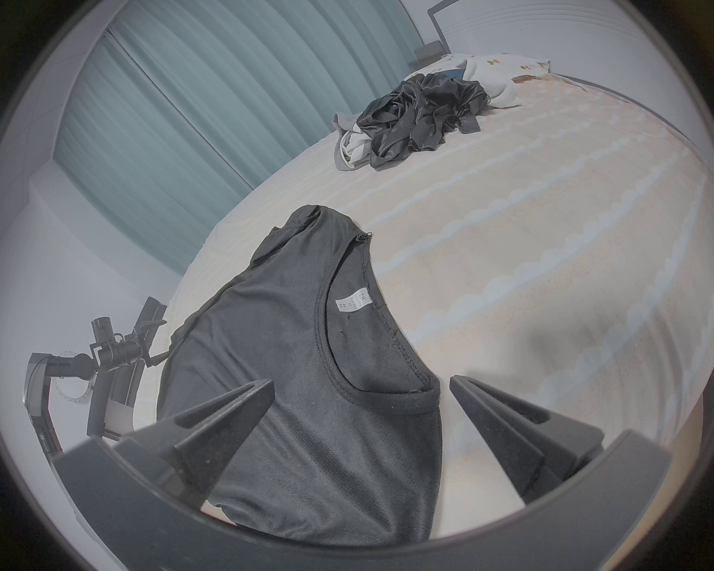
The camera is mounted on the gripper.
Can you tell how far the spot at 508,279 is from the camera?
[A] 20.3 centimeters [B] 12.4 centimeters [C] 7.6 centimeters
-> B
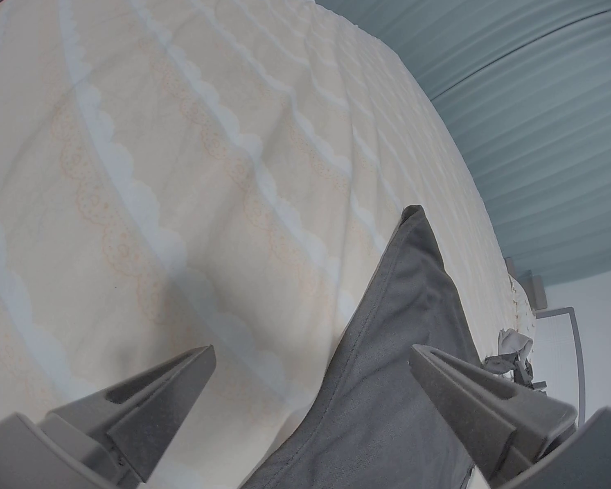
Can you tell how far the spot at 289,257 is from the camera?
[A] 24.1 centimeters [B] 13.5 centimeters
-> B
